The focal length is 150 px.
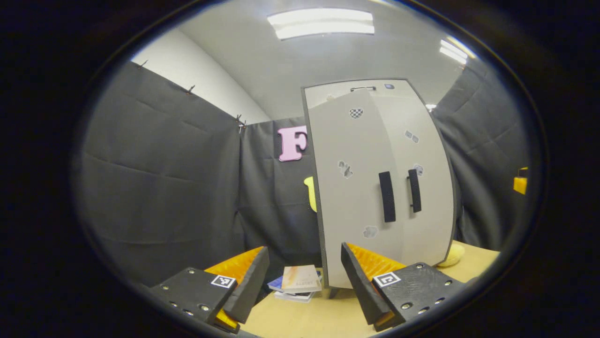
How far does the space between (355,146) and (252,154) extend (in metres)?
1.051

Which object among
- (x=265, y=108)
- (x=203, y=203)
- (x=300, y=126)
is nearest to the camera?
(x=203, y=203)

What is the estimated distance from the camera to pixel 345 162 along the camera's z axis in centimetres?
46.5

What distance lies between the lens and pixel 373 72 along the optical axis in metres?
1.797

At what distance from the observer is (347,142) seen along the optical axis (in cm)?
47.9

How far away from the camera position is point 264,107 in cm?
302.8

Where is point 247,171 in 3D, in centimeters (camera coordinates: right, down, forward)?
(-45.5, -0.6, 124.8)

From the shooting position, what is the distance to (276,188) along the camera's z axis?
3.887 feet

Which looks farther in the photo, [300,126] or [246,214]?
[300,126]

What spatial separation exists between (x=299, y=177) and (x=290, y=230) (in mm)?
484

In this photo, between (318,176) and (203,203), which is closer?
(318,176)

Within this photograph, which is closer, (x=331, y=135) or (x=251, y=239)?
(x=331, y=135)

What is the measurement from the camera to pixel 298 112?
3.274 m

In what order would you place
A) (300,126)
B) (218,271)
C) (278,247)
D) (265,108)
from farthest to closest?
1. (265,108)
2. (300,126)
3. (278,247)
4. (218,271)

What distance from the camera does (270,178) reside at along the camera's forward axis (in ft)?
4.018

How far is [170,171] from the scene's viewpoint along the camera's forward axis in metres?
0.610

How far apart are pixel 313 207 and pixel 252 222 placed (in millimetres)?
496

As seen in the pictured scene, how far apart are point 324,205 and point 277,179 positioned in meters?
0.809

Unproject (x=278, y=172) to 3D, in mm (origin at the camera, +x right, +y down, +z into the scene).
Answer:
(-179, 3, 1246)

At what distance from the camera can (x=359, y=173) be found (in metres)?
0.440

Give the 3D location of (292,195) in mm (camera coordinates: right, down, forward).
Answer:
(-54, 215, 1155)

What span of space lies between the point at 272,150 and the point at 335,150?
92.6cm

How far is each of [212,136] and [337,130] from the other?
98.2 cm
